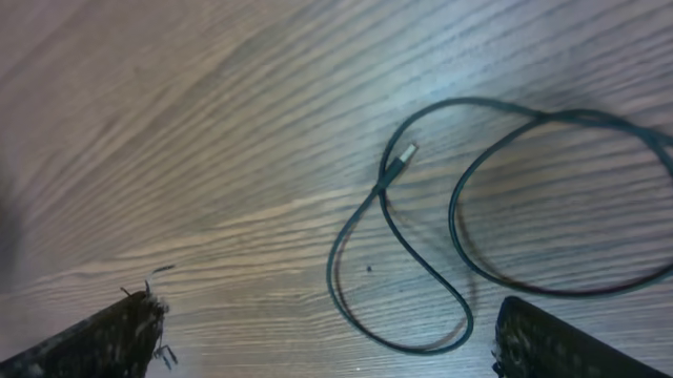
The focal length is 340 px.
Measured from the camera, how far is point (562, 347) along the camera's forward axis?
2.76 inches

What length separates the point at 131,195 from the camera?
316 mm

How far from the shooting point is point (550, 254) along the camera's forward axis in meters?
0.198

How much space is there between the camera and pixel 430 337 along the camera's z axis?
9.34 inches

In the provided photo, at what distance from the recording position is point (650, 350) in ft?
0.625

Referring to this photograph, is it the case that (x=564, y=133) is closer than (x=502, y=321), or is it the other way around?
(x=502, y=321)

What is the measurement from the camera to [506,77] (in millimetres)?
187

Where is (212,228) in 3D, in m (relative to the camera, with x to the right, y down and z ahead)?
(-0.102, 0.035, 0.288)

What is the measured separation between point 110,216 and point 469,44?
346 mm

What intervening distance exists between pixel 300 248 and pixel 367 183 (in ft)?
0.247

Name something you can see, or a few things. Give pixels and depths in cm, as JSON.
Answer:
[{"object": "plug", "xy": [405, 158], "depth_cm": 20.5}]

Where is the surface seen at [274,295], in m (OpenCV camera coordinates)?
(-0.048, 0.089, 0.280)

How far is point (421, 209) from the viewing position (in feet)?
0.723

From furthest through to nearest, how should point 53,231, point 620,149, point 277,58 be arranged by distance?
point 53,231
point 277,58
point 620,149

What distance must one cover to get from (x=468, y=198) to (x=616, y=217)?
0.076 m

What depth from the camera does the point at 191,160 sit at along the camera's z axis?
280mm

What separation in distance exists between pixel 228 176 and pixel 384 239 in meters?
0.131

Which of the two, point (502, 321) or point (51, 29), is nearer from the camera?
point (502, 321)
